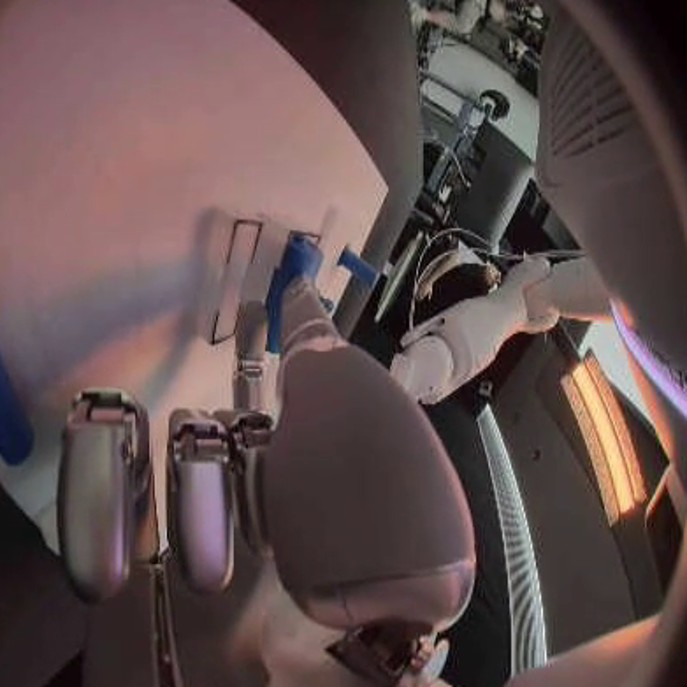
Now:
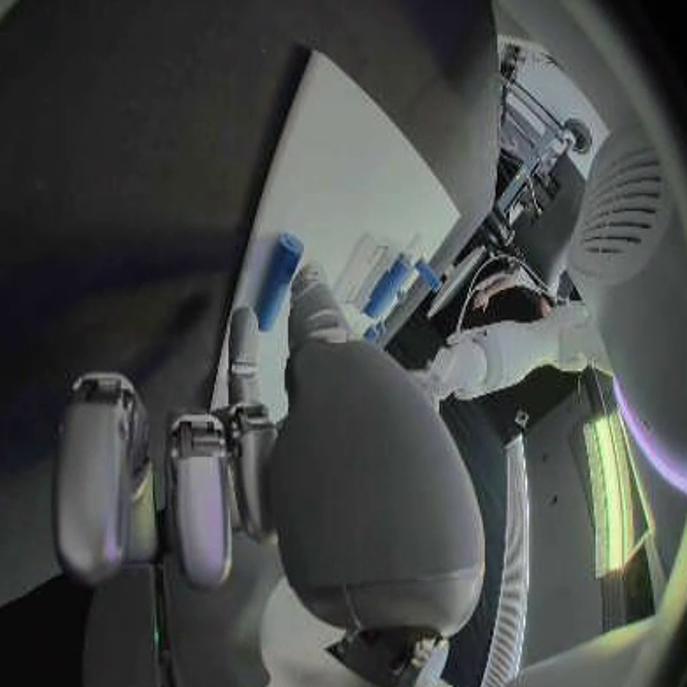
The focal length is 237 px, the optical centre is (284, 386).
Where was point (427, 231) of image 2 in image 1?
[345, 207]
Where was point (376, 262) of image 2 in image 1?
[248, 261]
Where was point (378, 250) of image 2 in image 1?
[238, 235]
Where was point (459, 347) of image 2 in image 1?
[415, 346]
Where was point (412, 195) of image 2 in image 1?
[294, 137]
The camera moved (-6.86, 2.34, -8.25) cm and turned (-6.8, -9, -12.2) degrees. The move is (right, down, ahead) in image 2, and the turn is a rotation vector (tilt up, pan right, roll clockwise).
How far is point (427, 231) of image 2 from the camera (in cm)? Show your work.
In image 1: (345, 207)
Lens distortion: too large to triangulate
Estimated depth ≈ 24.3 cm
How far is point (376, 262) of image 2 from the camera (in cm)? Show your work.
In image 1: (248, 261)
Lens distortion: too large to triangulate
Estimated depth ≈ 18.5 cm
